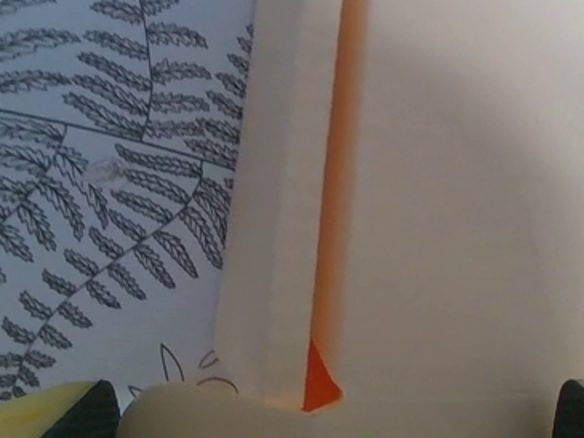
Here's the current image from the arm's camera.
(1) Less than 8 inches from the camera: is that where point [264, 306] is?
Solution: yes
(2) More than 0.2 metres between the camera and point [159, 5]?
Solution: no
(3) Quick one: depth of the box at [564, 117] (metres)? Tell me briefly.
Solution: Seen from the camera, the box at [564, 117] lies at a depth of 0.100 metres.
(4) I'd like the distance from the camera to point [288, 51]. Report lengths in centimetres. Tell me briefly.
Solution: The distance from the camera to point [288, 51] is 9.3 centimetres.
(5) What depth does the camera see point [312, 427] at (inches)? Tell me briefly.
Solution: In camera coordinates, point [312, 427] has a depth of 3.5 inches.
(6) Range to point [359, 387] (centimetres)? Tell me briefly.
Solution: Relative to the camera, point [359, 387] sits at a depth of 9.0 centimetres.
